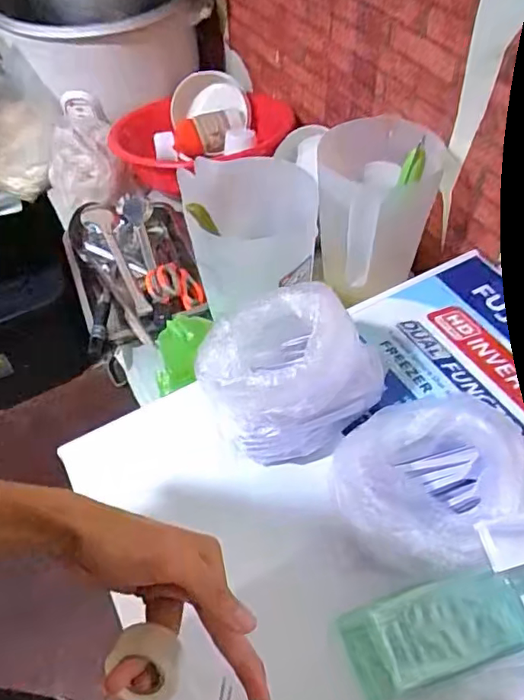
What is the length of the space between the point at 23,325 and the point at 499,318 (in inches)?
47.77

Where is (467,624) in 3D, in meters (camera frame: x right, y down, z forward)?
(0.171, 0.228, 0.468)

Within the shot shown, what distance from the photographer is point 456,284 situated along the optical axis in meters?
0.717

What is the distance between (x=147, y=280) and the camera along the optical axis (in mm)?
931

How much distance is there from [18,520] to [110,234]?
68.6cm

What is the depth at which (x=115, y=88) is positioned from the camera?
1.224 meters

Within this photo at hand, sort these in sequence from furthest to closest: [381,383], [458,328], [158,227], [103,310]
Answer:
[158,227], [103,310], [458,328], [381,383]

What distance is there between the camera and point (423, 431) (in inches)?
20.47

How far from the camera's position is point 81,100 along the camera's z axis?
3.768 ft

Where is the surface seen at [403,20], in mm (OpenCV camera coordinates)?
(193, -451, 768)

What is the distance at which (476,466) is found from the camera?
528 millimetres

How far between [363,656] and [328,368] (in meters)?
0.238

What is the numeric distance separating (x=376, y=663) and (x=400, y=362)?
0.312 m

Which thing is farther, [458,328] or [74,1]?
[74,1]

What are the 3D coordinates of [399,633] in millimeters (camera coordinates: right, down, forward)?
(114, 235, 466)

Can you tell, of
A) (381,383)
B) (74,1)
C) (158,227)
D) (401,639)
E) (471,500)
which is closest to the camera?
(401,639)

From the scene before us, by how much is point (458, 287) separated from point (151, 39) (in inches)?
34.04

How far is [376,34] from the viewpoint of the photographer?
83.1cm

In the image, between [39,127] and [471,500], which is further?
[39,127]

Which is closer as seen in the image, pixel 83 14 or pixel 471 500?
pixel 471 500

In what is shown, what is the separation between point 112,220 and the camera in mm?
950

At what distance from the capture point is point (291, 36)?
3.350 ft

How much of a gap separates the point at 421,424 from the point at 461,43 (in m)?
0.501
